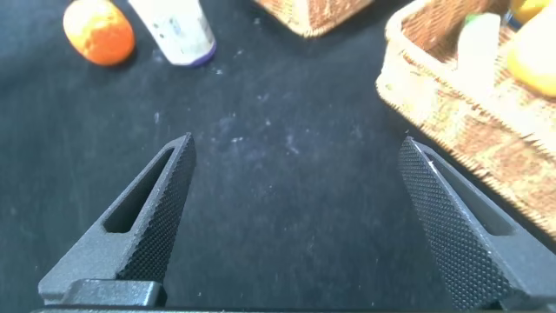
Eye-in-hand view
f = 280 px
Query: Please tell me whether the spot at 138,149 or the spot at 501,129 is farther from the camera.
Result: The spot at 138,149 is the farther one.
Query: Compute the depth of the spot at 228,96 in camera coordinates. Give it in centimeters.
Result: 31.1 centimeters, roughly.
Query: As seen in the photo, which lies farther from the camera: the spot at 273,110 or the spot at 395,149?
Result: The spot at 273,110 is the farther one.
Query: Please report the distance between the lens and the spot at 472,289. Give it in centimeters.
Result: 7.9 centimeters from the camera.
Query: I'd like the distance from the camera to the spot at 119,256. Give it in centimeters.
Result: It's roughly 7.2 centimeters from the lens.
